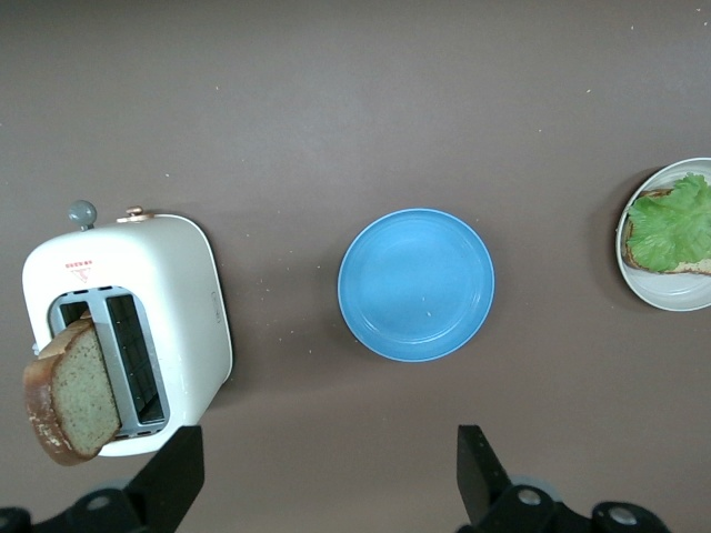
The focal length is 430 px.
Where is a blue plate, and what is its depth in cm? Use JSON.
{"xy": [417, 284], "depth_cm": 55.6}
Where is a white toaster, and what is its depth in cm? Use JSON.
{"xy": [179, 279], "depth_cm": 42.1}
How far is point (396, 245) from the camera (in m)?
0.545
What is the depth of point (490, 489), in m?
0.113
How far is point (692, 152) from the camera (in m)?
0.548
